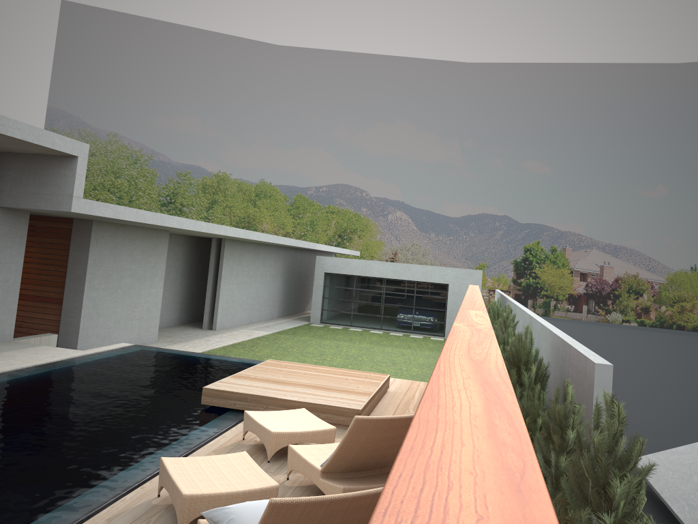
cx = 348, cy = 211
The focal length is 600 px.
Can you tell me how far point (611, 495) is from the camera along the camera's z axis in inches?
130

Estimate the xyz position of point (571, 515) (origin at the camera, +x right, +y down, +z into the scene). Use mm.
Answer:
(1226, 1674, 3319)

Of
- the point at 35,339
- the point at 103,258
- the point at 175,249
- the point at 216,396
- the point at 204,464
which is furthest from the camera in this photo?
the point at 175,249

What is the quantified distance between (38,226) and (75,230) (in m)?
1.18

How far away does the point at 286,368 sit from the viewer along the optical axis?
918cm

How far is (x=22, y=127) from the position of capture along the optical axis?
28.5 feet

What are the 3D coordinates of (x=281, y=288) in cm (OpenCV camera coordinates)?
(-289, 328, 2571)

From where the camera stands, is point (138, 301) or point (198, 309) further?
point (198, 309)

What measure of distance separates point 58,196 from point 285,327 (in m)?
13.5

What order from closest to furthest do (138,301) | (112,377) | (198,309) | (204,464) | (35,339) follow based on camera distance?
(204,464) < (112,377) < (35,339) < (138,301) < (198,309)

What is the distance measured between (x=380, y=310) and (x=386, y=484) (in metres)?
24.3

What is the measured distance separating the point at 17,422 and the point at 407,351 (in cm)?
1391

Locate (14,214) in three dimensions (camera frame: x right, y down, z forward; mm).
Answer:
(-5907, 56, 10642)

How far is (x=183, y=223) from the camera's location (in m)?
13.6

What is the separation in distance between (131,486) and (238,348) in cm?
1159

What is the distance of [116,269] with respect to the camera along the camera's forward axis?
1378 cm

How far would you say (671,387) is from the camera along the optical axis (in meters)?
19.6

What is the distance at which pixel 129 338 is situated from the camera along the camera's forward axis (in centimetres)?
1451

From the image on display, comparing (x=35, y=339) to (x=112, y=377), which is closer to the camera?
(x=112, y=377)

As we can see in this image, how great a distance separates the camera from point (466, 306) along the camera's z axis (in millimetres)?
3628

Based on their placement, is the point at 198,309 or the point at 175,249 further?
the point at 198,309

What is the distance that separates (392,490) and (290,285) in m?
26.8

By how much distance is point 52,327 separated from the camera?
13.1 meters
